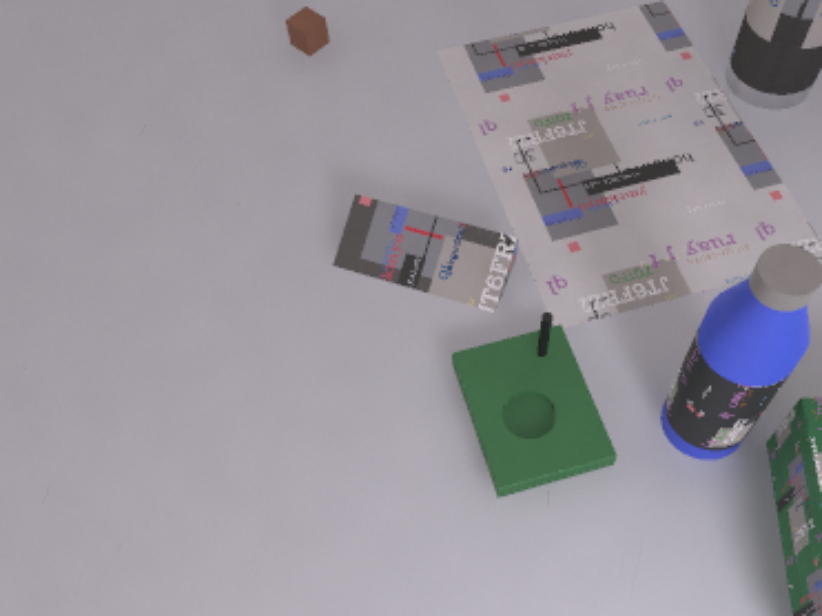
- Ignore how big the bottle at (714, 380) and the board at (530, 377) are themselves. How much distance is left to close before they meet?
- ~3.9 centimetres
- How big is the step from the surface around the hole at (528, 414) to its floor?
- ~0.6 centimetres
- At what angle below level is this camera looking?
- ~56°
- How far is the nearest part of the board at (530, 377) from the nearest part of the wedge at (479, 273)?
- ~3.1 centimetres
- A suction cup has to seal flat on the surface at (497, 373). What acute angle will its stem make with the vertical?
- ~0°
